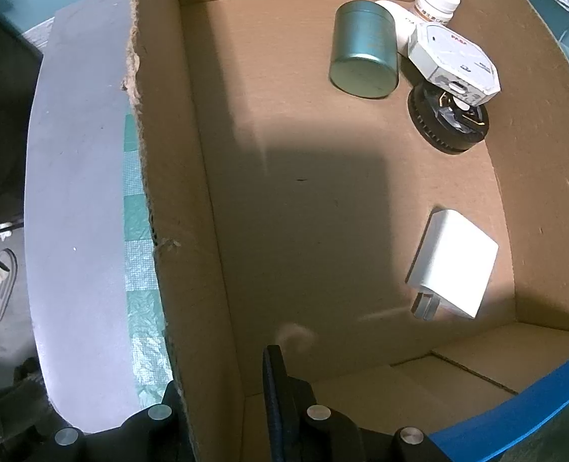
Q: Point (x=75, y=271) is how far from the camera in centimeters? Number only.
A: 15.9
Q: Where along the depth axis is the white charger, counting from the camera in centimeters? Number only.
A: 15.8
Q: the depth at point (x=121, y=420) in centimeters? Number only.
A: 14.8
Q: Report the depth value at the white octagonal case. [centimeters] Number only.
A: 15.4
Q: Quick one: depth of the green tin in centimeters? Number only.
A: 15.5
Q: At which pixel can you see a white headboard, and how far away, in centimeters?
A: No white headboard in this image.
